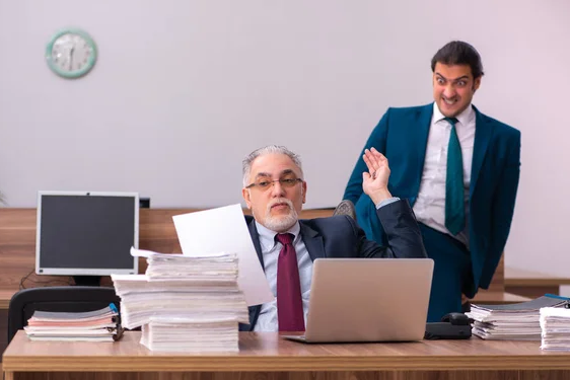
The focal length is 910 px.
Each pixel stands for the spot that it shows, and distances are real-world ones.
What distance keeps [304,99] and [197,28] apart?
89cm

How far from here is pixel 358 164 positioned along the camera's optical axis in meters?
3.32

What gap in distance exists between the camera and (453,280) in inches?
129

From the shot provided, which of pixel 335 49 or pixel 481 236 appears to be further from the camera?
pixel 335 49

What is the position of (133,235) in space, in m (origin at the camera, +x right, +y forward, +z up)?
(-0.72, 4.32, -0.22)

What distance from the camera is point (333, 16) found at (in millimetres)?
6359

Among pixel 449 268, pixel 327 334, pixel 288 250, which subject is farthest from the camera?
pixel 449 268

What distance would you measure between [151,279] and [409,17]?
16.5 feet

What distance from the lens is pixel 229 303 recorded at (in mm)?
1769

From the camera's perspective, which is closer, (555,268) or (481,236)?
(481,236)

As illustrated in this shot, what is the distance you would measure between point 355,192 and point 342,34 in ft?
10.7

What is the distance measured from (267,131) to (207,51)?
2.25 ft

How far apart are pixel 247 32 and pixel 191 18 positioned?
0.40 m

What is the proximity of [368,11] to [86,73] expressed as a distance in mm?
2008

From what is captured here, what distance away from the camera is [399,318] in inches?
75.4

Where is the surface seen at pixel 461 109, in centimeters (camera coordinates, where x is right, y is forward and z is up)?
(65, 331, 29)

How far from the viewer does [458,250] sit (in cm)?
331

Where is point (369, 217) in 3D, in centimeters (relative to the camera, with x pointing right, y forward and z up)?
(30, 324, -10)

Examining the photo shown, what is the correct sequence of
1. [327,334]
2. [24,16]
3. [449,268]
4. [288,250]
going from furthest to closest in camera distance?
[24,16], [449,268], [288,250], [327,334]

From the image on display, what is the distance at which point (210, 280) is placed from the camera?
1.76 meters

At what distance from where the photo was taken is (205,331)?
1.74m

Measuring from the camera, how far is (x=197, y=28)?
621cm

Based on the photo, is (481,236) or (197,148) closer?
(481,236)
